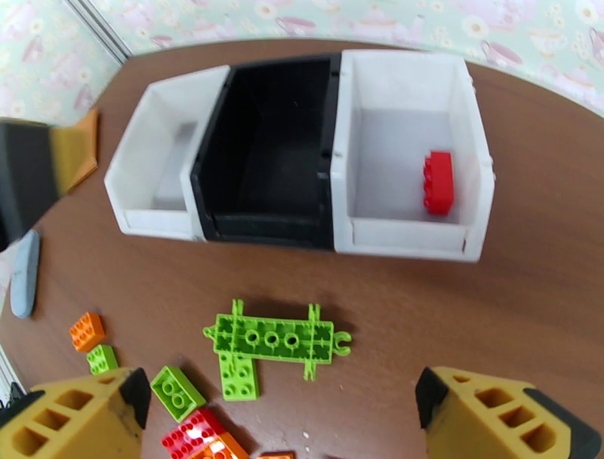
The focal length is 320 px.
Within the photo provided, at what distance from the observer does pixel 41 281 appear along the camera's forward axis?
1.289 ft

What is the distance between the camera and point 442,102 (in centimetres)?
27.9

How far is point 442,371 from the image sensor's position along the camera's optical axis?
0.081 meters

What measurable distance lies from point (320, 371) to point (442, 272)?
132 millimetres

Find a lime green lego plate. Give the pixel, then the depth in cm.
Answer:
(276, 340), 24.6 cm

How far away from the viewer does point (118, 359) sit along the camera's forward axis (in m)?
0.302

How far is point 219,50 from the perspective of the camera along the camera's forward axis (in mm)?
454

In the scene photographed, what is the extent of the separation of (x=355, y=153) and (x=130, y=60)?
60.6 centimetres

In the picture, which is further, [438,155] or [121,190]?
[121,190]

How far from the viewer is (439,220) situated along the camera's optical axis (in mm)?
258

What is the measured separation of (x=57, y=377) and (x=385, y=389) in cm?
43.7

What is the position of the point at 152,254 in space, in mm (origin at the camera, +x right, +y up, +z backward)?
(-157, -25, -336)

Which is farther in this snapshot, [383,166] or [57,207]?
[57,207]

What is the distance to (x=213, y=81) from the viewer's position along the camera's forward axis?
311 millimetres

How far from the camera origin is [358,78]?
0.902ft

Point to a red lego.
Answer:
[439,181]

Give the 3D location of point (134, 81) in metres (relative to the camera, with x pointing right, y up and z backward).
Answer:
(-0.303, 0.292, -0.501)

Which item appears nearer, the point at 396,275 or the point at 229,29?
the point at 396,275

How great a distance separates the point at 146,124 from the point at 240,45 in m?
0.229
